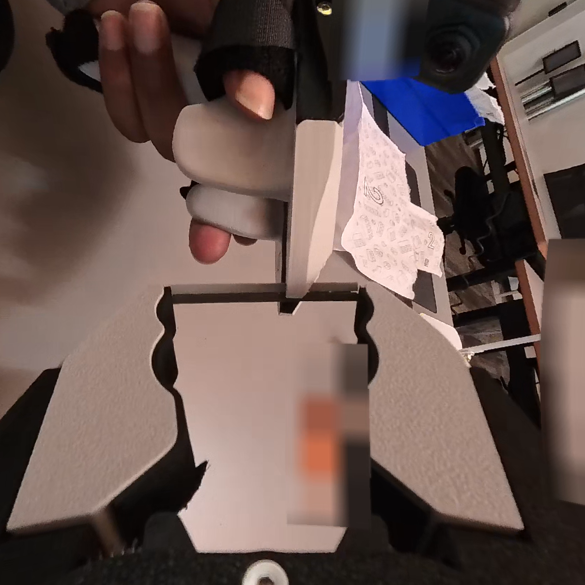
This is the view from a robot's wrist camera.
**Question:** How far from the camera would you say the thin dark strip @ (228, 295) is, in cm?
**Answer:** roughly 13.6 centimeters

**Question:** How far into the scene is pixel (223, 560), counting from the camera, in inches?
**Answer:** roughly 1.9 inches

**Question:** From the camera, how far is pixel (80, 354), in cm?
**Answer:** roughly 9.0 centimeters

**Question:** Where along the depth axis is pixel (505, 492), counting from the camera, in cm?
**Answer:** roughly 6.5 centimeters

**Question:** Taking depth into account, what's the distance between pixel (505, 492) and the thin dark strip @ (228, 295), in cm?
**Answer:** roughly 9.7 centimeters

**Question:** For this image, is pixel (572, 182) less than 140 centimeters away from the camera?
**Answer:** nope

